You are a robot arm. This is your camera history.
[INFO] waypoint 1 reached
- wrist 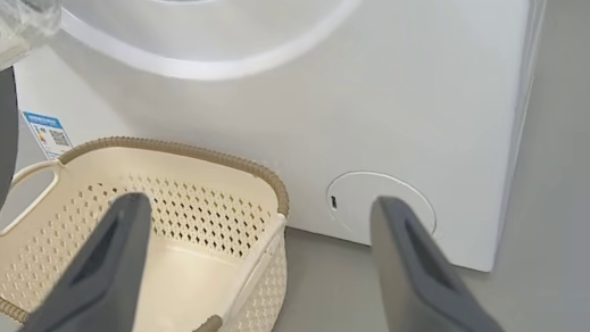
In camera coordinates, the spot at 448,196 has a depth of 478mm.
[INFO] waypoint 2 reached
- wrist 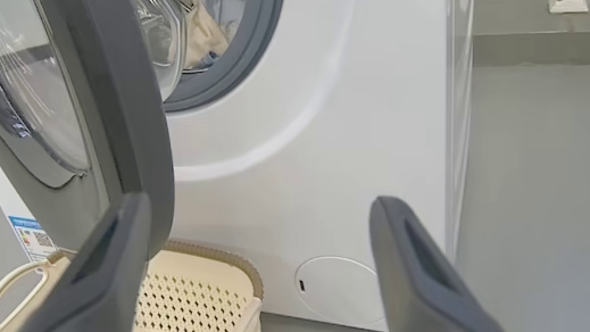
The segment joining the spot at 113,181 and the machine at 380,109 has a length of 259mm.
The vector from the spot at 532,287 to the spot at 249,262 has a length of 328mm.
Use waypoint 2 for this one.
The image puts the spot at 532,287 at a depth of 671mm.
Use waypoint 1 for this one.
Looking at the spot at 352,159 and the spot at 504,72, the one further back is the spot at 352,159.
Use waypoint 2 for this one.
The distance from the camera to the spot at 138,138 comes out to 247mm.
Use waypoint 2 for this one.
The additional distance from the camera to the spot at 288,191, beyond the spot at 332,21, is 96mm.
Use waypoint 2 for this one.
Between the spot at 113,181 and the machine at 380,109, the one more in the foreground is the spot at 113,181.
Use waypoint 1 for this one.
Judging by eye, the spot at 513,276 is 542mm from the camera.
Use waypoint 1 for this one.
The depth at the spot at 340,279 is 562mm.
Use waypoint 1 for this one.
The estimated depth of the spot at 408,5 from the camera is 375mm.
